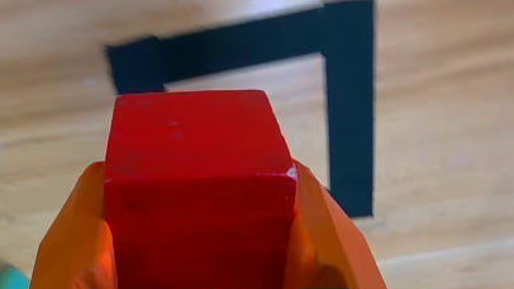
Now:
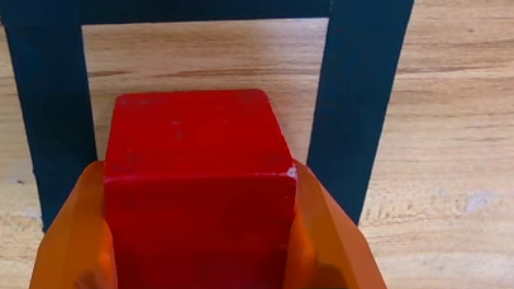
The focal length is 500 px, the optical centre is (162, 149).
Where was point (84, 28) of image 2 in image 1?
[166, 87]
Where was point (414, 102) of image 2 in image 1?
[391, 98]
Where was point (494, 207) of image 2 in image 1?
[469, 162]
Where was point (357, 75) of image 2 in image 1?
[350, 87]
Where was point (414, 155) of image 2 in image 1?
[401, 134]
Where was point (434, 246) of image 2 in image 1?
[433, 198]
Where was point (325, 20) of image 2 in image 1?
[321, 56]
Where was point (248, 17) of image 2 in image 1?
[271, 62]
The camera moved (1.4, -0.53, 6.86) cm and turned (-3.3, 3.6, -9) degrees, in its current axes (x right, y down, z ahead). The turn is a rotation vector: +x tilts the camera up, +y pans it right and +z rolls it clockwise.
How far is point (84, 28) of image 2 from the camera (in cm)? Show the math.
Match in image 1: (166, 87)
Lens distortion: small
With the camera's turn undone = (166, 87) rotated by (3.3, -3.6, 9) degrees = (147, 56)
Parallax in x = 147 - 84 = 63 px
Pixels from centre = 147 - 162 = -15 px
Depth = (focal length * move right - pixels from centre * move ahead) / parallax = (500 * 1.4 - (-15) * 6.86) / 63 = (700 - (-102.9)) / 63 = 802.9 / 63 = 12.7 cm
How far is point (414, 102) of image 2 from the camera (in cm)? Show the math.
Match in image 1: (391, 98)
Lens distortion: small
With the camera's turn undone = (391, 98) rotated by (3.3, -3.6, 9) degrees = (362, 104)
Parallax in x = 362 - 414 = -52 px
Pixels from centre = 362 - 162 = 200 px
Depth = (focal length * move right - pixels from centre * move ahead) / parallax = (500 * 1.4 - 200 * 6.86) / (-52) = (700 - 1372) / (-52) = -672 / (-52) = 12.9 cm
